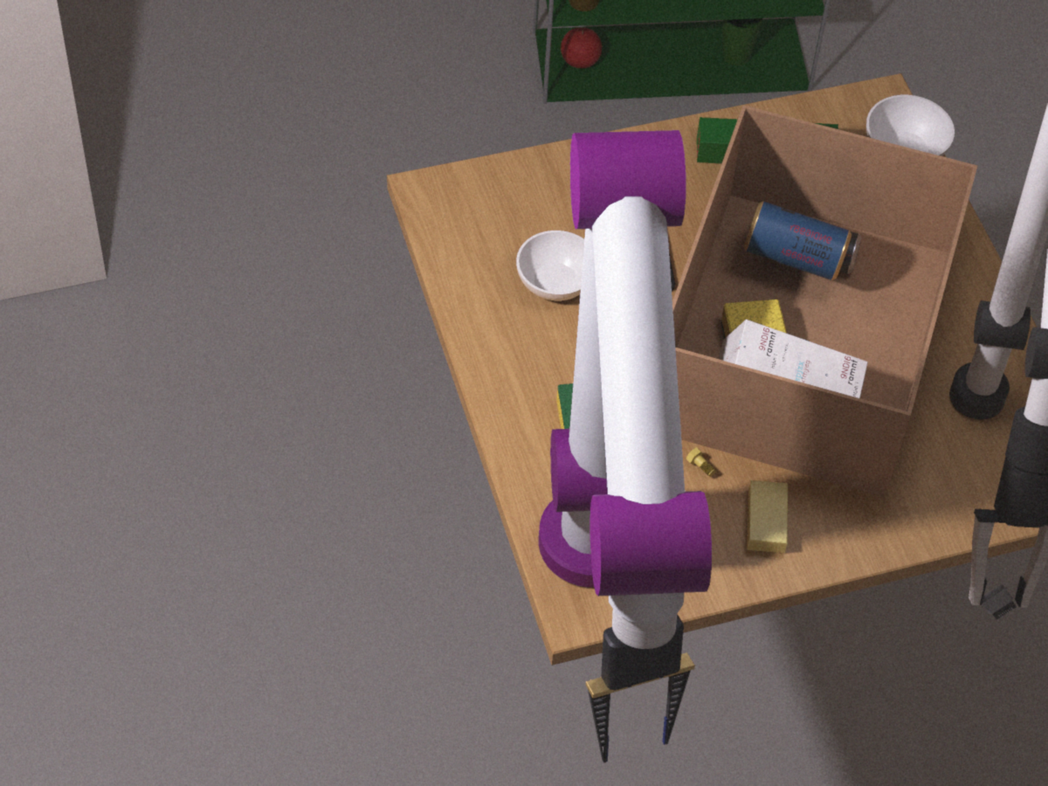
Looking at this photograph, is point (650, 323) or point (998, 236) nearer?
point (650, 323)

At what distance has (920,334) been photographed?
2.839m

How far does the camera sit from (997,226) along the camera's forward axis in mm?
4201

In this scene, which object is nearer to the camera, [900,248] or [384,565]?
[900,248]

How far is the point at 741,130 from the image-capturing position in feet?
9.383

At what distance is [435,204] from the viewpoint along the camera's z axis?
9.637 feet

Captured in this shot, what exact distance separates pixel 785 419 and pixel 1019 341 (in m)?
0.291

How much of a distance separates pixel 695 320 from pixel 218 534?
120.3 cm

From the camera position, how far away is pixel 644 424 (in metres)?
2.066

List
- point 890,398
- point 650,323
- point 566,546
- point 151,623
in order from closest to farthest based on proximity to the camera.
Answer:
1. point 650,323
2. point 566,546
3. point 890,398
4. point 151,623

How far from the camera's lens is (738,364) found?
2.643m

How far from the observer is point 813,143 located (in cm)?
283.8

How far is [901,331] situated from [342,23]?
6.296 ft

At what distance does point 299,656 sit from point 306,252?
83.4 centimetres

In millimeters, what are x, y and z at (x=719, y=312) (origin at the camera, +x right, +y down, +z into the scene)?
(247, -102, 2848)

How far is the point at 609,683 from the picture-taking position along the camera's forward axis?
2.163m

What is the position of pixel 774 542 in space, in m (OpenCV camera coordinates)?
(0.292, 0.175, 2.628)
